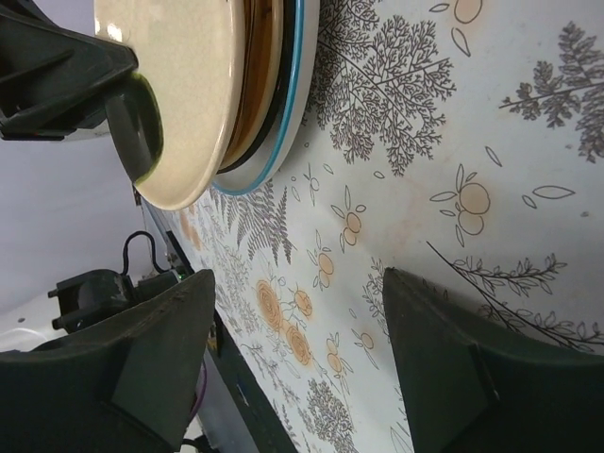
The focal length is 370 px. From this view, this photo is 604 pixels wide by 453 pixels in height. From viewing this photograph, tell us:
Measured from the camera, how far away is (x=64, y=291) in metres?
0.41

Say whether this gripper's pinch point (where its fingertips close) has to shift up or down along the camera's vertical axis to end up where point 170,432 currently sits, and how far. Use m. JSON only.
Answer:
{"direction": "down", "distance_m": 0.036}

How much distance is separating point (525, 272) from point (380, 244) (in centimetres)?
5.8

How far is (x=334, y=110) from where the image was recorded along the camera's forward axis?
156mm

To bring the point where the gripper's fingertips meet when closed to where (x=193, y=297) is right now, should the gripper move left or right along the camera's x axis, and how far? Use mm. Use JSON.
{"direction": "left", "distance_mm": 34}

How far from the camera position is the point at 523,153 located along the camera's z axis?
0.314 feet

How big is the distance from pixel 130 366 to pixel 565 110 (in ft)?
0.37

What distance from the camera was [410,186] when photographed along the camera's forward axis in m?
0.13

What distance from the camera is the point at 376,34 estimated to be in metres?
0.13

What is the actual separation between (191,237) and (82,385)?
38.4cm

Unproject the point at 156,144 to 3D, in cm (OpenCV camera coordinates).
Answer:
(-8.1, -4.8, 20.5)

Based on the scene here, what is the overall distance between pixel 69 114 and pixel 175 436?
224mm

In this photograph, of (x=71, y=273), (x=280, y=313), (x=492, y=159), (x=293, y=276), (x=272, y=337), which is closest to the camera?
(x=492, y=159)

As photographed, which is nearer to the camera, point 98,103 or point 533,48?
point 533,48

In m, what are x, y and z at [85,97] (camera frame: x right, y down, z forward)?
(-0.128, -0.079, 0.217)

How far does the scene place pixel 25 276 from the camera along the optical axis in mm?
688

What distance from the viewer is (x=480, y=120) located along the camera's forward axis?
10.3cm

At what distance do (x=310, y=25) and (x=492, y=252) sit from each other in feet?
0.31

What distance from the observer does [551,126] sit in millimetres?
89

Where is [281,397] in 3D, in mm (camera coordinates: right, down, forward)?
(-17, 136, 301)

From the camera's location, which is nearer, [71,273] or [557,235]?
[557,235]

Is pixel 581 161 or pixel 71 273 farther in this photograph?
pixel 71 273

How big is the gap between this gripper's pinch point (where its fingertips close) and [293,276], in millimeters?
81

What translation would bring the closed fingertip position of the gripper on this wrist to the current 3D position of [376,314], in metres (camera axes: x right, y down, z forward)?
(0.035, 0.019, 0.018)

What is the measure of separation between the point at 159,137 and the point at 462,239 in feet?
0.55

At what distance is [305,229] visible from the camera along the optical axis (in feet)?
0.66

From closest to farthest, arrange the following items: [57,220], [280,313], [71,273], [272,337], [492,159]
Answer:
[492,159] → [280,313] → [272,337] → [57,220] → [71,273]
